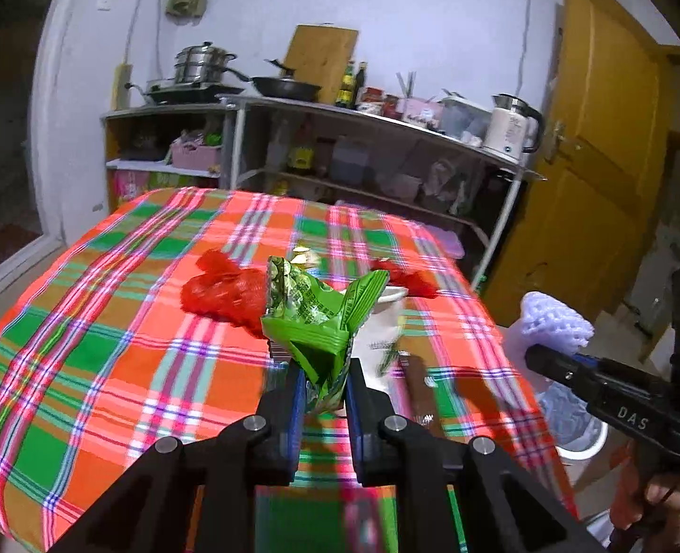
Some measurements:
### Work out how much farther the red plastic bag near (x=221, y=288) lies from the camera than the crumpled green snack wrapper near (x=315, y=319) does.
(A) 188 mm (B) 121 mm (C) 292 mm
B

### Find the distance between the spot at pixel (x=353, y=532) and the camera.
(A) 119 mm (B) 12 mm (C) 56 mm (D) 26 mm
A

### how far away is the crumpled green snack wrapper near (x=315, y=319) from the plaid table near (x=93, y=339)
(A) 150 mm (B) 223 mm (C) 100 mm (D) 67 mm
B

### Is the plaid table near (x=93, y=339) nearer than 100 mm to the camera or not?
(A) Yes (B) No
B

### Please report the distance between the lens and the spot at pixel (x=439, y=427).
(A) 195 mm (B) 500 mm (C) 312 mm
A

### Give me the direct distance from the red plastic bag near (x=221, y=288) to the spot at pixel (x=123, y=148).
(A) 1361 mm (B) 724 mm
A

